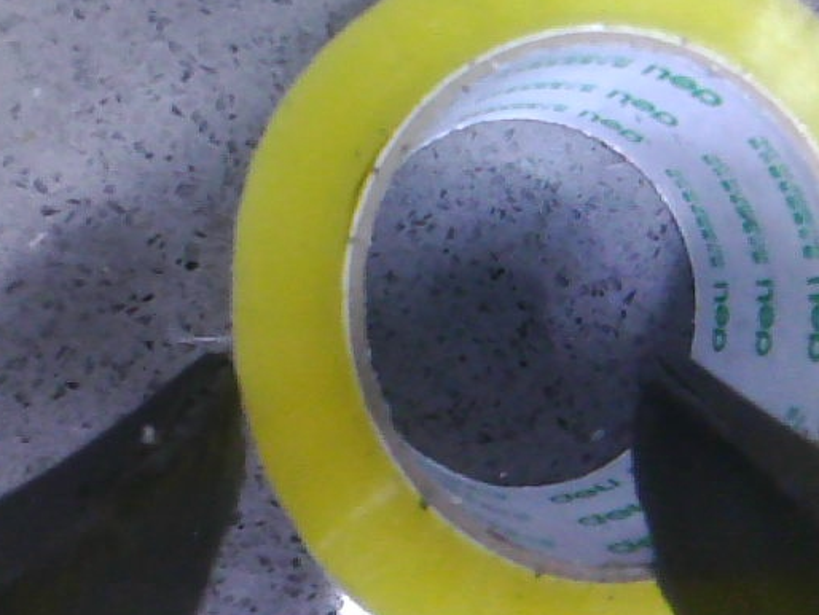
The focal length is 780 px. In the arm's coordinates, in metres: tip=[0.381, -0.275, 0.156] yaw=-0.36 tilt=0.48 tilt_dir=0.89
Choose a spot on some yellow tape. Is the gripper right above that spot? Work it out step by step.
Yellow tape: at (416, 571)
Where the gripper would land: (405, 413)
Offset right in the image ≈ -0.005 m
Offset up in the image ≈ -0.013 m
Image right, in the arm's axes = (cos(yaw), sin(yaw)) = (cos(-0.36), sin(-0.36)) = (0.936, -0.352)
Image up, in the arm's axes = (-sin(yaw), cos(yaw)) = (0.352, 0.936)
Move = offset right · image right + offset up · image up = -0.005 · (0.936, -0.352) + (-0.013) · (0.352, 0.936) = (-0.009, -0.010) m
Goal = tip + move = (0.381, -0.275) + (-0.009, -0.010) = (0.372, -0.285) m
Length of the move = √((-0.009)² + (-0.010)²) = 0.013 m
Lined up (within 0.02 m)? 0.013 < 0.02, so yes
